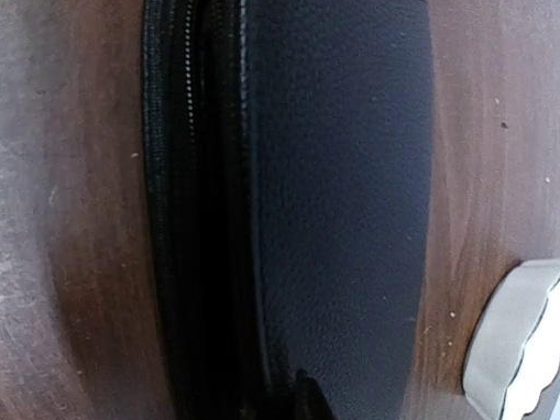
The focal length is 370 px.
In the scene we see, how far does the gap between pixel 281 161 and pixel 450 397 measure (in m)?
0.240

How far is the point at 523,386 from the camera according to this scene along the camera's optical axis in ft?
0.636

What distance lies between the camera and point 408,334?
17.2cm

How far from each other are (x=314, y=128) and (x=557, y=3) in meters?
0.336

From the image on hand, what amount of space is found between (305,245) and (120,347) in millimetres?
72

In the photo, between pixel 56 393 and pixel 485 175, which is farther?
pixel 485 175

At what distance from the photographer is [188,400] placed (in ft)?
0.387

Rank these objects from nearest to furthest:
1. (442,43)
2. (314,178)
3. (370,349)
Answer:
(314,178) < (370,349) < (442,43)

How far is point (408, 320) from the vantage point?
0.550 feet

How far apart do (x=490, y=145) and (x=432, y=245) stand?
0.074 m

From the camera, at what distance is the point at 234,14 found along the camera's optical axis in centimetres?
7.0

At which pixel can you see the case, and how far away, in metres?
[339,153], 0.101 metres

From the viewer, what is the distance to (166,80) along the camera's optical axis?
9.3 centimetres

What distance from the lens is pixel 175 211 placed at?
0.100 m

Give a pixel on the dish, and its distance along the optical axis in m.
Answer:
(526, 345), 0.179 m

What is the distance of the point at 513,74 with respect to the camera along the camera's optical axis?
0.661 ft

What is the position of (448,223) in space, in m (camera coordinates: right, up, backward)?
(0.088, -0.008, -0.182)

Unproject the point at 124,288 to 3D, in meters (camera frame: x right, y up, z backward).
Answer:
(-0.048, -0.025, -0.109)

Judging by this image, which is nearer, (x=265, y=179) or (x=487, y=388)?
(x=265, y=179)
